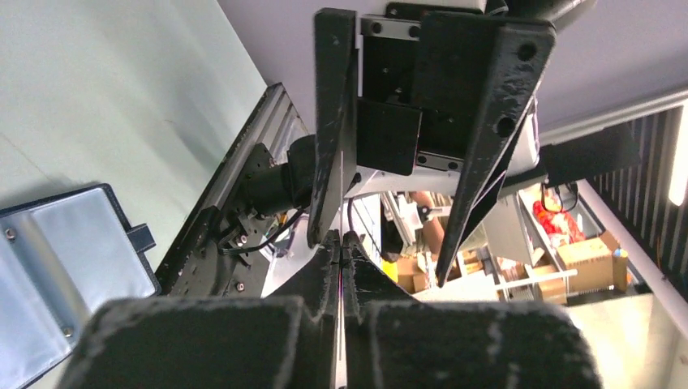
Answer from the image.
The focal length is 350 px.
Measured in 3D, the distance from the spot at (21, 59) to the spot at (520, 106) is 34.1 cm.
The vector from the spot at (134, 318) to the spot at (191, 206) has a length of 37.3 cm.
The distance from the camera to the spot at (520, 106) comes out to 15.6 cm.
The spot at (359, 253) is at a depth of 11.8 cm.
The spot at (265, 226) is farther from the camera than the spot at (21, 59) by 22.7 cm.
The depth of the spot at (77, 225) is 24.5 cm.
From the spot at (359, 253) to the spot at (265, 226) it is 38.6 cm.
Ranking the spot at (191, 206) and the spot at (134, 318) by depth, the farther comes out as the spot at (191, 206).
